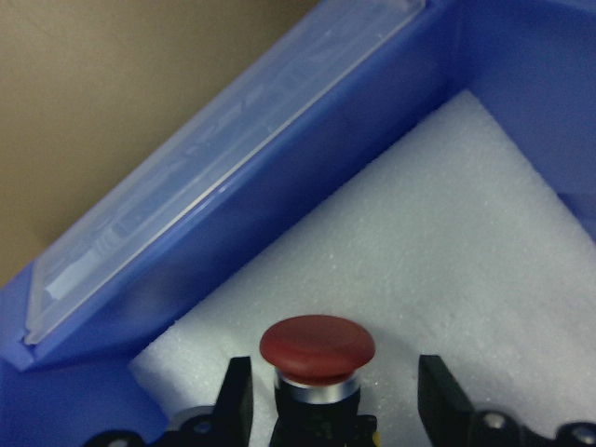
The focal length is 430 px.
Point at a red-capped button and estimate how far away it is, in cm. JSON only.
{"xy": [318, 349], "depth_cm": 13.3}
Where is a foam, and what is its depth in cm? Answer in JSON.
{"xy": [448, 249], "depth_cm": 16.0}
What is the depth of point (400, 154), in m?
0.16
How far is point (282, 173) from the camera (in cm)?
13.5
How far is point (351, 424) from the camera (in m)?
0.14
